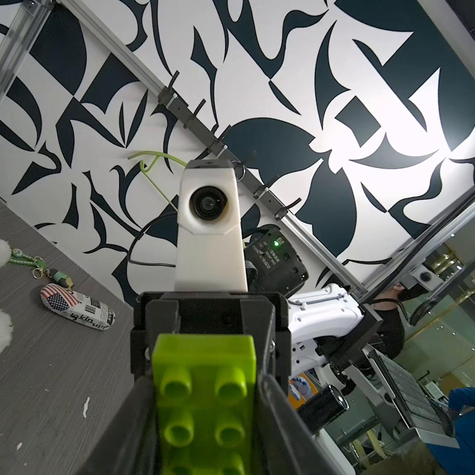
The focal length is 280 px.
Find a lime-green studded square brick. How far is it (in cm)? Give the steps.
Position in the image: (202, 367)
Opposite edges: (158, 413), (252, 413)
Size in the image = 252 - 158 = 94 px
Actual size ~ 2.7 cm
Depth = focal length * actual size / size in the image = 280 * 2.7 / 94 = 8.0 cm
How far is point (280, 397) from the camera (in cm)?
7.6
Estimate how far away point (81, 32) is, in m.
0.664
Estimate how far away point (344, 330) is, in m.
0.421
